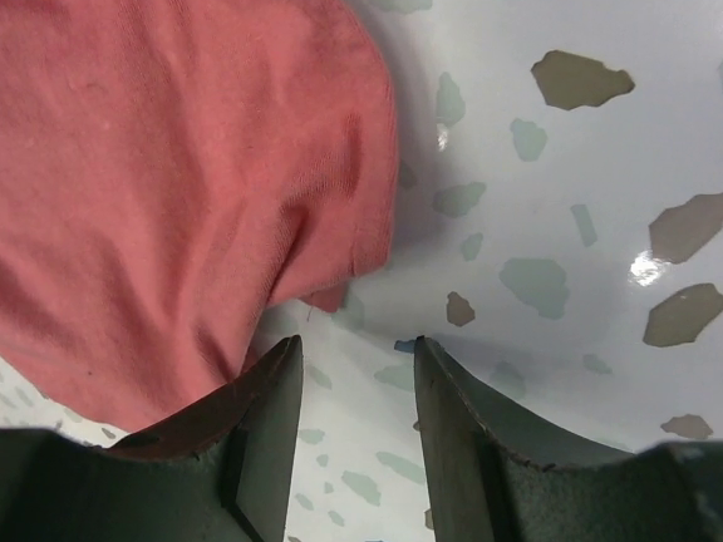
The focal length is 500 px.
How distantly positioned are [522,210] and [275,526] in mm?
92

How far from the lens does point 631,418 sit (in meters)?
0.133

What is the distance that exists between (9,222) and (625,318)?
0.203 m

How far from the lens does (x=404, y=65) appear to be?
116mm

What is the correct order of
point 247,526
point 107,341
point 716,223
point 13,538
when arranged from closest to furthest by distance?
1. point 13,538
2. point 247,526
3. point 716,223
4. point 107,341

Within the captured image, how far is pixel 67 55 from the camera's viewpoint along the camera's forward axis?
14.7 centimetres

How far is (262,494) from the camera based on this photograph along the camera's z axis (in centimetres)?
9.1

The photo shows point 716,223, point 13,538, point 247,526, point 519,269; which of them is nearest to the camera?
point 13,538

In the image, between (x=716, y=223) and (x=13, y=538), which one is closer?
(x=13, y=538)

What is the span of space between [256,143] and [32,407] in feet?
0.885

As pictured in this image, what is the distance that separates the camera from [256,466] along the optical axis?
8.6 centimetres

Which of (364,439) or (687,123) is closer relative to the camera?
(687,123)

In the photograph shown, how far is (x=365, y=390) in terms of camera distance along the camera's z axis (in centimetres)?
17.2

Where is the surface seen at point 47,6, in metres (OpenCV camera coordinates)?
(-0.090, -0.076, 0.143)

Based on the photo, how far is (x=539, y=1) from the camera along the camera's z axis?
0.100 metres

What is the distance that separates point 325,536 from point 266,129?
189 millimetres

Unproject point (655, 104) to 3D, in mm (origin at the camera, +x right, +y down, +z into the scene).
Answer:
(59, -33, 99)

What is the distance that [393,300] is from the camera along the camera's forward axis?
0.487 feet

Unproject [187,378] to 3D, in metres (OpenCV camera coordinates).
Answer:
(-0.059, 0.037, 0.167)

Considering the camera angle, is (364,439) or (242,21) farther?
(364,439)

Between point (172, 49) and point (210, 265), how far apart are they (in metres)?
0.061

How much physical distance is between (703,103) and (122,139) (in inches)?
5.85

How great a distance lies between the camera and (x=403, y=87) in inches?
4.68
